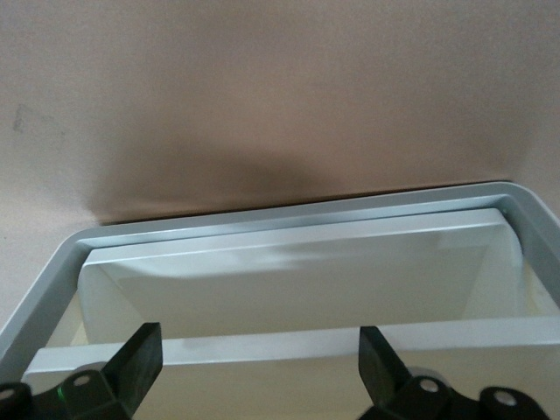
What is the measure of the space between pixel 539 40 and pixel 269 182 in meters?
0.143

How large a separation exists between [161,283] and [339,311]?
0.437 feet

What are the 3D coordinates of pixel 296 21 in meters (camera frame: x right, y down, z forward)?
(0.006, -0.081, 0.141)

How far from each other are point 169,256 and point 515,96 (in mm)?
208

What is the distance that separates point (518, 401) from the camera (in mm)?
94

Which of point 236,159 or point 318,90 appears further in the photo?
point 236,159

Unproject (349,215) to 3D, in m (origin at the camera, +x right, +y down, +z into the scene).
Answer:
(0.039, 0.001, 0.200)

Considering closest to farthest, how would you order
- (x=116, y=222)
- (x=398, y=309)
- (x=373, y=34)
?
(x=373, y=34)
(x=116, y=222)
(x=398, y=309)

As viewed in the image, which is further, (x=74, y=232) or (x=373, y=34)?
(x=74, y=232)

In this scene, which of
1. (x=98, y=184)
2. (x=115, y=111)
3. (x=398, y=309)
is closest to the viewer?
(x=115, y=111)

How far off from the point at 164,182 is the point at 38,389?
127 millimetres

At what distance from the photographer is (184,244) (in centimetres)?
21.2

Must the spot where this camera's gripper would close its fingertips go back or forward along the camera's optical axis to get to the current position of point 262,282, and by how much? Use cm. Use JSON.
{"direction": "forward", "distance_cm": 6.9}

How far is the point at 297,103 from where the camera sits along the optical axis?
16.7cm

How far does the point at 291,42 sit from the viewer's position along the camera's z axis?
0.147 m

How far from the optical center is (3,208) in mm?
225

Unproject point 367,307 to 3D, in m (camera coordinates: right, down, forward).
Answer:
(0.064, 0.071, 0.255)

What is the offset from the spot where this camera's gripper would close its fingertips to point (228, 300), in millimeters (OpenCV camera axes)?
(-29, 2, 86)

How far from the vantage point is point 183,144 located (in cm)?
18.6

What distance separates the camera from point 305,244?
203 millimetres

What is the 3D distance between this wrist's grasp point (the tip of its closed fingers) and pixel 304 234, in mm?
66

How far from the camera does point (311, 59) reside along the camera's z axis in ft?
0.499

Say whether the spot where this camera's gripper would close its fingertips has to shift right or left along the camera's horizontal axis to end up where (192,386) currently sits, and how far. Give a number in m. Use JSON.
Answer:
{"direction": "left", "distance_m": 0.038}

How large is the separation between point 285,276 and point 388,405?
0.144m

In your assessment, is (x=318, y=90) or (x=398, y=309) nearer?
(x=318, y=90)

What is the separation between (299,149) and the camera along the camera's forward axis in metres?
0.186

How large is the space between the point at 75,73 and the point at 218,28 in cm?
7.4
